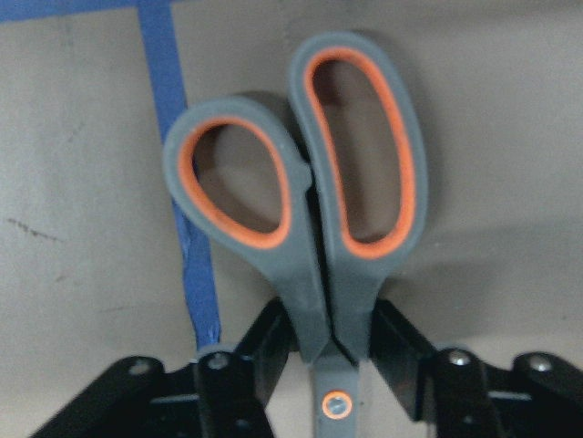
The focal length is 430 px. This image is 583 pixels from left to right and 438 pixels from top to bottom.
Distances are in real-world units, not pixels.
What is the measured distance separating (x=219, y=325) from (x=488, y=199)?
103 millimetres

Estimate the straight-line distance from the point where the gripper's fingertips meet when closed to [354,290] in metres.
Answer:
0.03

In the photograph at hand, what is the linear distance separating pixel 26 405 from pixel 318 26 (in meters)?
0.17

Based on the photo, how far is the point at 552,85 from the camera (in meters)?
0.14

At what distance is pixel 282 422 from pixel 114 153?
11.5cm

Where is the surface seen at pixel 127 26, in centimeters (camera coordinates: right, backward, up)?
(-5.2, -12.9, 5.8)

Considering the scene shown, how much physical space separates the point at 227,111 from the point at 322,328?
74mm

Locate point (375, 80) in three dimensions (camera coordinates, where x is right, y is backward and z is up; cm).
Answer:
(2.4, -13.1, 4.2)

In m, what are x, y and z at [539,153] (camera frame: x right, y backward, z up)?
(0.079, -0.140, 0.021)

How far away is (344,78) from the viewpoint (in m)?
0.13

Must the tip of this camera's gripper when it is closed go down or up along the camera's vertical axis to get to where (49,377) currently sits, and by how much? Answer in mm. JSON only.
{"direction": "down", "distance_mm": 20}

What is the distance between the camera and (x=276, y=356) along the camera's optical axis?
13.2 centimetres

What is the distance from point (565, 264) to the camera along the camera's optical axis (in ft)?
0.49

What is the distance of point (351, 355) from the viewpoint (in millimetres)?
145

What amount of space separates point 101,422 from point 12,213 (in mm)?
88

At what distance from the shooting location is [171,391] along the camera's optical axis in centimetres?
10.1

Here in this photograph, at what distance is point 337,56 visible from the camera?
0.421 ft

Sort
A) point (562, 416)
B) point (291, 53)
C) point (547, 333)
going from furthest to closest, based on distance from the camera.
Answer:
point (547, 333) → point (291, 53) → point (562, 416)

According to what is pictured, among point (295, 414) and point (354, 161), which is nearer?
point (354, 161)

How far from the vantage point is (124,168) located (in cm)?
13.8

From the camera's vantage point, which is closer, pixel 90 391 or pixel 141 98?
pixel 90 391

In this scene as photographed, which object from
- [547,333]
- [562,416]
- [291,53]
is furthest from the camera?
[547,333]

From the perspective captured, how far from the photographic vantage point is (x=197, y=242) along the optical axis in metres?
0.15

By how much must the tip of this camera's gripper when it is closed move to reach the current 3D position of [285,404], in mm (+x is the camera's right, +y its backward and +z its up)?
(-16, -2, -32)

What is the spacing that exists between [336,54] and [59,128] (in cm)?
9.0

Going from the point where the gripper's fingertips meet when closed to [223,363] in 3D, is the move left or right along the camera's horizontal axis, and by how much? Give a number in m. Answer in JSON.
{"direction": "left", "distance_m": 0.031}

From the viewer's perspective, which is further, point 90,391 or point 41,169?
point 41,169
